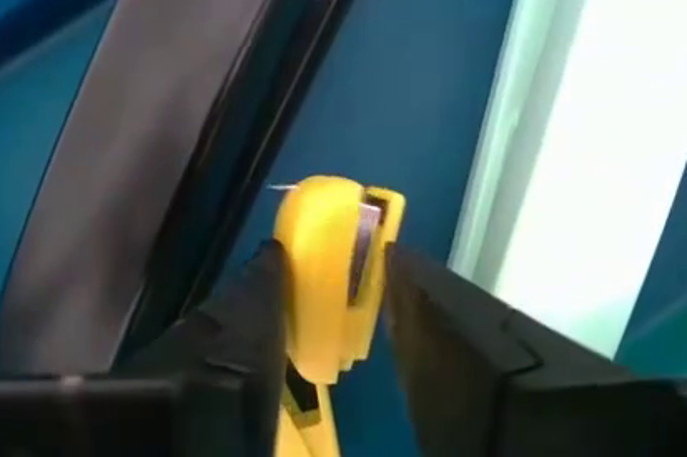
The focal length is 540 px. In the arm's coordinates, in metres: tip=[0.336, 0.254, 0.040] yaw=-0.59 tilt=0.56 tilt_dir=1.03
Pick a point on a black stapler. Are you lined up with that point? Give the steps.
Black stapler: at (195, 110)
Where the gripper would land: (331, 259)
Gap right in the picture ~ -0.026 m
Gap up in the picture ~ 0.027 m
Picture right, in the arm's axes = (cos(yaw), sin(yaw)) = (cos(-0.59), sin(-0.59)) = (0.831, -0.556)
Picture up, in the arm's axes = (-sin(yaw), cos(yaw)) = (0.556, 0.831)
Move = gap right * picture right + gap up * picture up = -0.026 * (0.831, -0.556) + 0.027 * (0.556, 0.831) = (-0.007, 0.037) m
Goal = tip + move = (0.336, 0.254) + (-0.007, 0.037) = (0.329, 0.291) m
Distance to move = sqrt((-0.007)**2 + 0.037**2) = 0.038 m
Lined up (within 0.02 m)? 0.038 >= 0.02, so no
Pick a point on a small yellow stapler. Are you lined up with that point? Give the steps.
Small yellow stapler: at (326, 268)
Where the gripper would land: (331, 259)
Gap right in the picture ~ -0.001 m
Gap up in the picture ~ -0.002 m
Picture right, in the arm's axes = (cos(yaw), sin(yaw)) = (cos(-0.59), sin(-0.59)) = (0.831, -0.556)
Picture up, in the arm's axes = (-sin(yaw), cos(yaw)) = (0.556, 0.831)
Move = gap right * picture right + gap up * picture up = -0.001 * (0.831, -0.556) + (-0.002) * (0.556, 0.831) = (-0.002, -0.001) m
Goal = tip + move = (0.336, 0.254) + (-0.002, -0.001) = (0.334, 0.253) m
Distance to move = sqrt((-0.002)**2 + (-0.001)**2) = 0.002 m
Lined up (within 0.02 m)? 0.002 < 0.02, so yes
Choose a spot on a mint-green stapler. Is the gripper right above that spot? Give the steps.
Mint-green stapler: at (611, 110)
Where the gripper would land: (331, 259)
Gap right in the picture ~ 0.055 m
Gap up in the picture ~ 0.028 m
Picture right, in the arm's axes = (cos(yaw), sin(yaw)) = (cos(-0.59), sin(-0.59)) = (0.831, -0.556)
Picture up, in the arm's axes = (-sin(yaw), cos(yaw)) = (0.556, 0.831)
Move = gap right * picture right + gap up * picture up = 0.055 * (0.831, -0.556) + 0.028 * (0.556, 0.831) = (0.061, -0.007) m
Goal = tip + move = (0.336, 0.254) + (0.061, -0.007) = (0.397, 0.247) m
Distance to move = sqrt(0.061**2 + (-0.007)**2) = 0.061 m
Lined up (within 0.02 m)? 0.061 >= 0.02, so no
